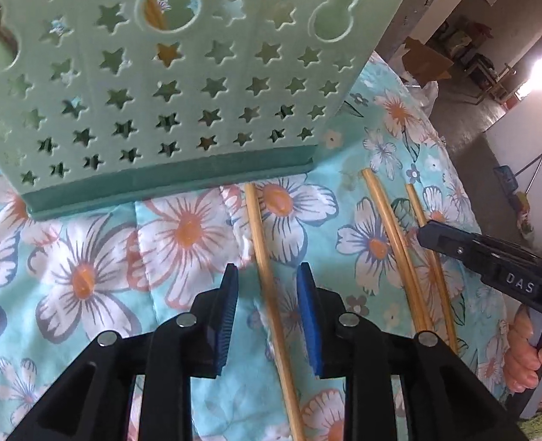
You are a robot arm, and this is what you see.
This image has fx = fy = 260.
- depth to point (209, 70): 0.08 metres
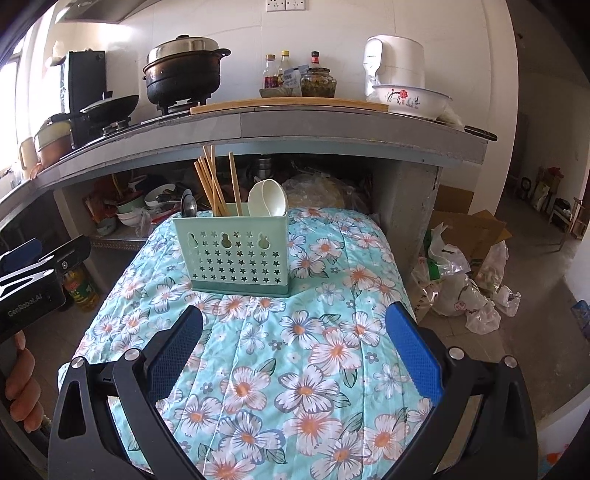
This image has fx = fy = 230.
- depth to point (155, 179): 1.06 metres
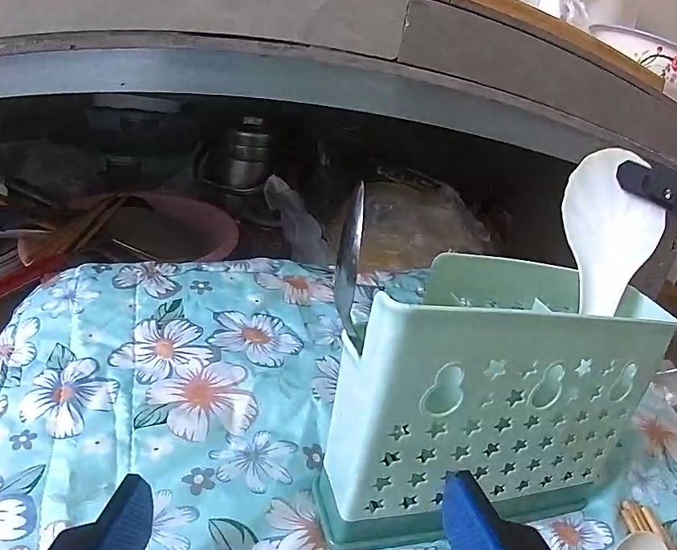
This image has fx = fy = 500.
- depth to point (418, 30): 0.34 metres
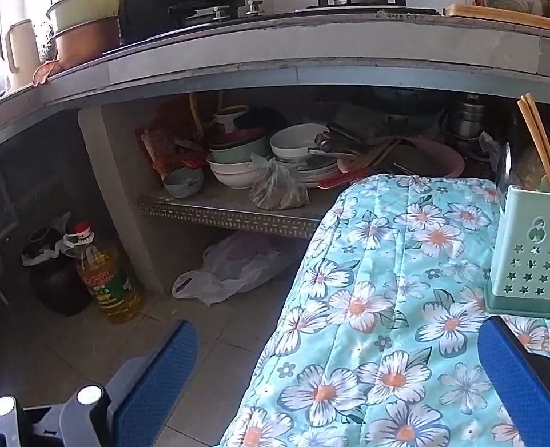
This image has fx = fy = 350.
- depth to point (39, 219): 1.17 metres
